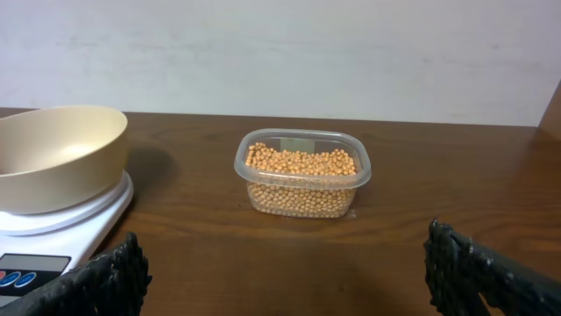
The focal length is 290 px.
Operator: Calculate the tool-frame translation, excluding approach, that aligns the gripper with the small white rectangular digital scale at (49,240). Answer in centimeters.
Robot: Move 23.0 cm to the left and 12.3 cm down.
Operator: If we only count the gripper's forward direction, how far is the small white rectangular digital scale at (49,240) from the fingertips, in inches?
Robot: About 5.8 in along the axis.
